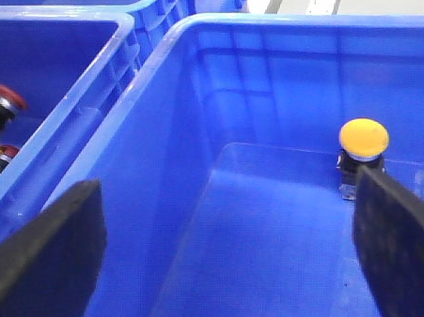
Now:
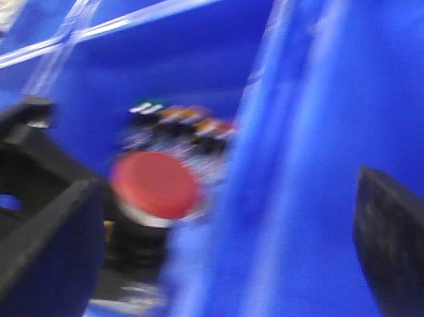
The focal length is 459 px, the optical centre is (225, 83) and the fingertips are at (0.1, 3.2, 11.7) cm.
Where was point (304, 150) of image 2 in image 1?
[87, 171]
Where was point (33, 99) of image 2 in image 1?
out of view
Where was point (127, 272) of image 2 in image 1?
out of view
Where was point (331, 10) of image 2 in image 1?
[155, 56]
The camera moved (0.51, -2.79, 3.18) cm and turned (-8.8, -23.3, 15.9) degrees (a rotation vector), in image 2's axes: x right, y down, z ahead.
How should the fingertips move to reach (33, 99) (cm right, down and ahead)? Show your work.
Match in image 1: out of view, so can't triangulate
Estimated depth: about 24.3 cm
Right of the camera = (x - centre x) * depth / focal length = (33 - 225) * 24.3 / 459 = -10.2 cm
Down from the camera = (y - centre y) * depth / focal length = (99 - 83) * 24.3 / 459 = 0.8 cm
Offset = (right, down, depth) - fingertips = (-10.2, 0.8, 24.3) - (0.1, 3.2, 11.7) = (-10.3, -2.4, 12.6) cm
Would closing now pinch that exact spot? no
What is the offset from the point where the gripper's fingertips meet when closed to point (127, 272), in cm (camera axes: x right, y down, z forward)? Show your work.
Match in image 1: out of view, so can't triangulate
Estimated depth: about 19.0 cm
Right of the camera = (x - centre x) * depth / focal length = (127 - 225) * 19.0 / 459 = -4.1 cm
Down from the camera = (y - centre y) * depth / focal length = (272 - 83) * 19.0 / 459 = 7.8 cm
Offset = (right, down, depth) - fingertips = (-4.1, 7.8, 19.0) - (0.1, 3.2, 11.7) = (-4.2, 4.6, 7.3) cm
Would closing now pinch that exact spot? no
